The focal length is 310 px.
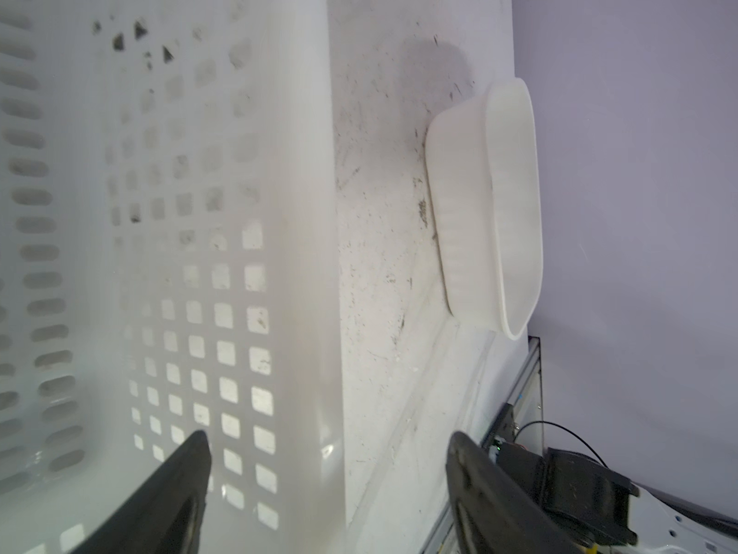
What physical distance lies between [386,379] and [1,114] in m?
0.277

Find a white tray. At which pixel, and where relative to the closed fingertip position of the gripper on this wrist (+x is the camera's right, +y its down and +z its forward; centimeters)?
(473, 192), offset (10.4, -12.2, 20.2)

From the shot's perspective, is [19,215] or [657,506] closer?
[19,215]

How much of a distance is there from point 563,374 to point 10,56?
869 mm

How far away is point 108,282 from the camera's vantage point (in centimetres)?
12.5

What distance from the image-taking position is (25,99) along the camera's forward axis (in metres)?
0.099

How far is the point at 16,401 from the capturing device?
104mm

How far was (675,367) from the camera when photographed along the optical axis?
60.8 cm

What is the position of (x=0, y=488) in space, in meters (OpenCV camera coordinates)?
(-0.139, 0.075, 0.102)

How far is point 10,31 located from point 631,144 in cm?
71.5

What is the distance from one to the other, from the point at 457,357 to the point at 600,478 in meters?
0.210

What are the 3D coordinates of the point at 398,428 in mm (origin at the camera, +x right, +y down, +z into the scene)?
(26, 134, 304)

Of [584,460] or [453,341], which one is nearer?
[453,341]

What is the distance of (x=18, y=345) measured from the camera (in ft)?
0.336

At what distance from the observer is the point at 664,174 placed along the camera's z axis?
21.20 inches

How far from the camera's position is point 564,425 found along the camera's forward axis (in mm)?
758

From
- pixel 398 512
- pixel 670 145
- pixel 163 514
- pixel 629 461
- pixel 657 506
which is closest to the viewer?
pixel 163 514

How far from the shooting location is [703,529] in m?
0.375
